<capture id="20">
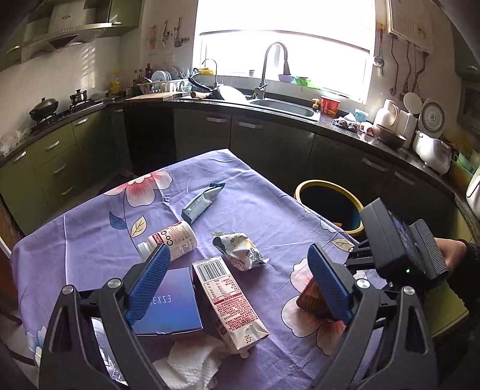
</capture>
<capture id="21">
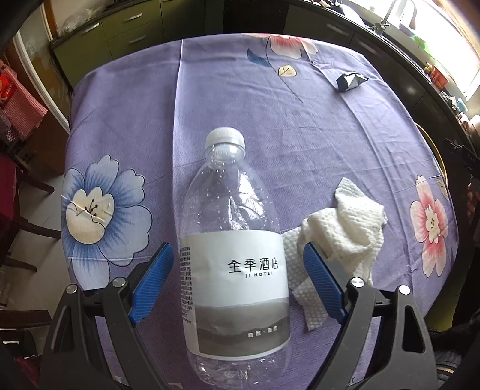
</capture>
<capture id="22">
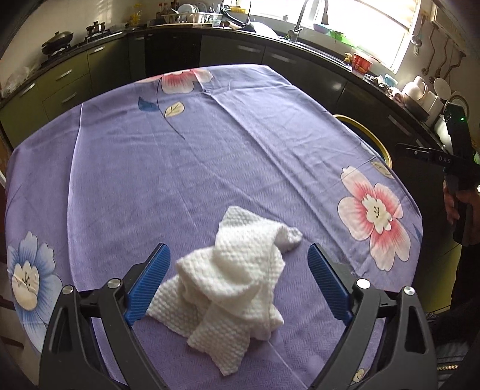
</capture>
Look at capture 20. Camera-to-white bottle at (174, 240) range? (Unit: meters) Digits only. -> 0.238
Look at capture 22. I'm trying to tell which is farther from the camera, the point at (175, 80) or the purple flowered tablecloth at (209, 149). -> point at (175, 80)
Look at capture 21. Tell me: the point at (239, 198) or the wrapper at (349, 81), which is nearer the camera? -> point at (239, 198)
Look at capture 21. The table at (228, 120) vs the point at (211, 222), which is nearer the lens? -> point at (211, 222)
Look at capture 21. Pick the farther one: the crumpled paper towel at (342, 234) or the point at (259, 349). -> crumpled paper towel at (342, 234)
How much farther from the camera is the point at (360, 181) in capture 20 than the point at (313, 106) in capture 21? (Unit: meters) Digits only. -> 0.508
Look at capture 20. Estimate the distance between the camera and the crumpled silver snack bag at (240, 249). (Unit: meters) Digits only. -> 0.247
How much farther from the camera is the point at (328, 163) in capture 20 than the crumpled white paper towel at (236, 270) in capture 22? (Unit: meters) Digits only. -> 0.643
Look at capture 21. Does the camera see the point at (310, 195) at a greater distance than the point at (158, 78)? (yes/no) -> No
